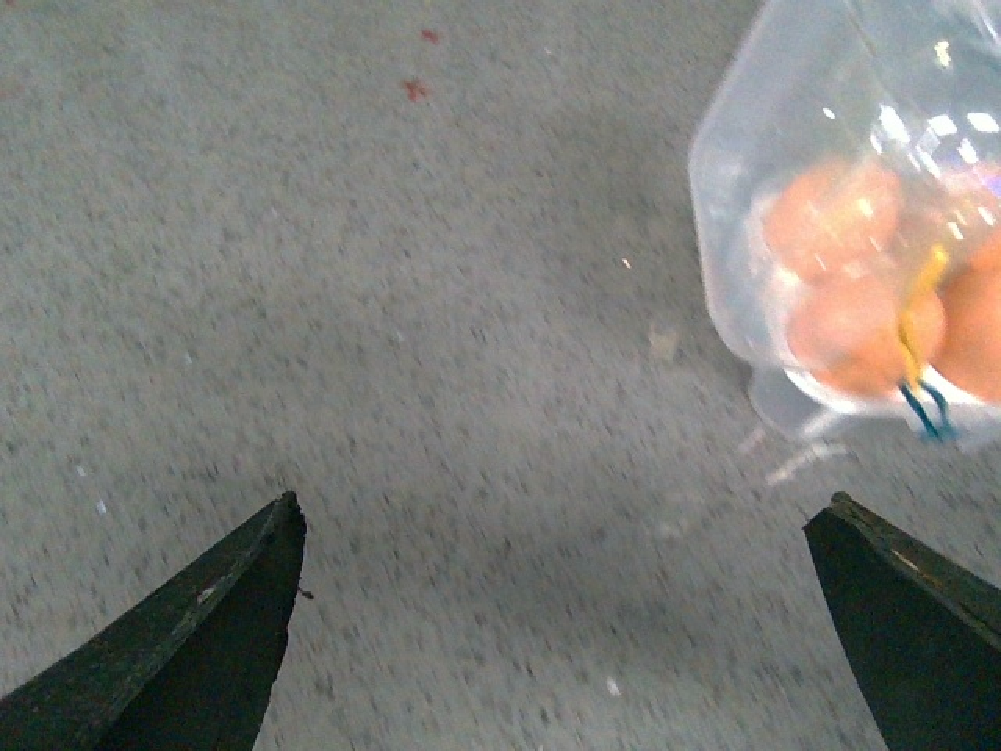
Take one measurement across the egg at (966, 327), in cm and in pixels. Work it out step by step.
Real span ≈ 4.1 cm
Edge pixels: (966, 271), (966, 391)
Span in the image = 391 - 271 = 120 px
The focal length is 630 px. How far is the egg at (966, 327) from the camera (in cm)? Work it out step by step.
Distance from the camera = focal length · real span / span in the image = 630 · 4.1 / 120 = 21.5 cm
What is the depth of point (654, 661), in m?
0.191
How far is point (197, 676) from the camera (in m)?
0.070
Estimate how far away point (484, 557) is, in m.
0.206
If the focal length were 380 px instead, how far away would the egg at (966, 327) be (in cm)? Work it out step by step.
Distance from the camera = focal length · real span / span in the image = 380 · 4.1 / 120 = 13.0 cm
